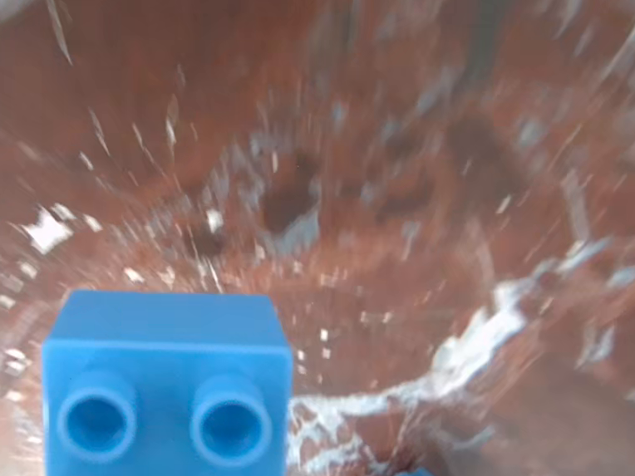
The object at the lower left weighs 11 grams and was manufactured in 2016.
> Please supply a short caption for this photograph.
Blue toy brick against a mottled reddish-brown surface
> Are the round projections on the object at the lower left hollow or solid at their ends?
The round projections are hollow at their ends.
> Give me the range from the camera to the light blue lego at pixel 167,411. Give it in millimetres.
Approx. 67 millimetres.
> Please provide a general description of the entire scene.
A blue toy building brick with two visible round, hollow studs appears at the lower left, in front of a reddish-brown surface. The surface is marked with white and grey patches, specks and streaks, and parts of the image are blurred. A small portion of something blue is also visible at the bottom edge.
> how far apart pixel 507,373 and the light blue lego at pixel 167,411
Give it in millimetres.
Approx. 145 millimetres.
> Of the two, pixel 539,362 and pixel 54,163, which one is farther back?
Pixel 539,362.
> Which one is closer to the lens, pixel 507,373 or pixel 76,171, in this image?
Pixel 76,171.
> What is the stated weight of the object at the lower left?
The stated weight of the object is 11 grams.
